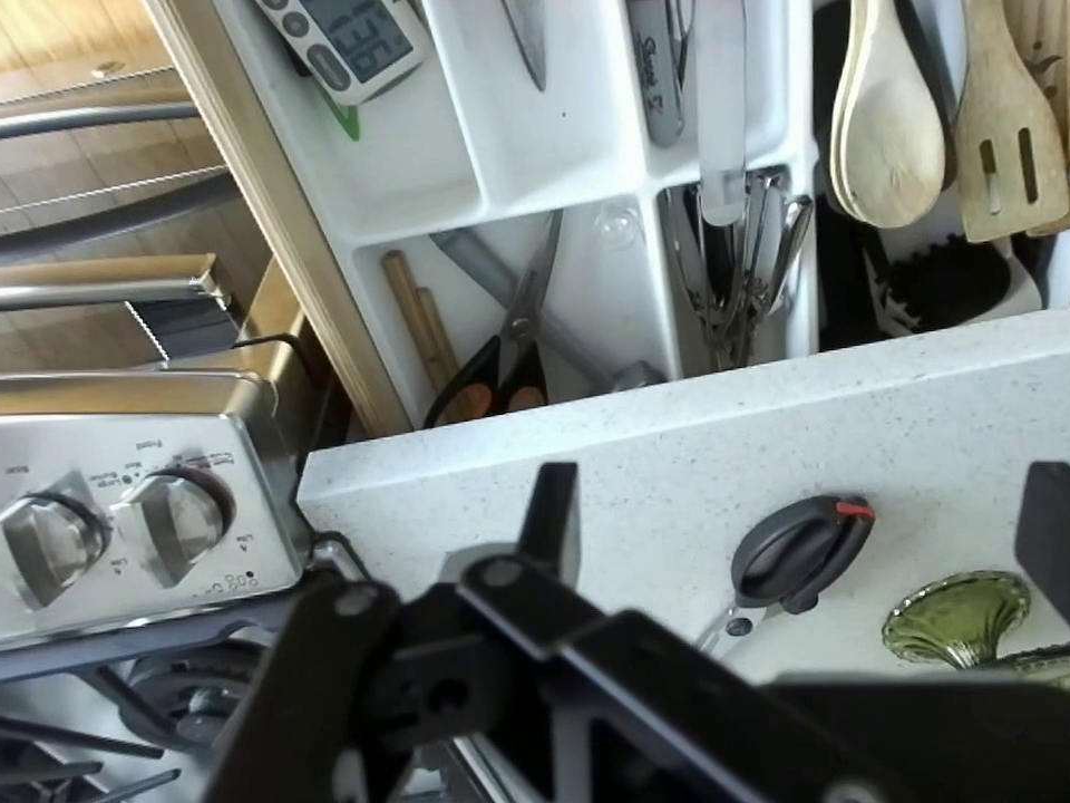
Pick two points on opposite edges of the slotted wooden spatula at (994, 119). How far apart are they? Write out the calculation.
Physical size ≈ 5.2 cm
Endpoints: (956, 122), (1053, 115)
Size in the image = sqrt((1053 - 956)^2 + (122 - 115)^2) = 97 px
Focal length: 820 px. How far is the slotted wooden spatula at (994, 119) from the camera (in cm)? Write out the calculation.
Depth = focal length * physical size / size in the image = 820 * 5.2 / 97 = 44.0 cm
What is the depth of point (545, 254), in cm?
51.1
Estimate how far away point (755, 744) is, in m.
0.076
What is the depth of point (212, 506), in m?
0.424
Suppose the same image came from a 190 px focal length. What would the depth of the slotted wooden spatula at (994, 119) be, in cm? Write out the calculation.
Depth = focal length * physical size / size in the image = 190 * 5.2 / 97 = 10.2 cm
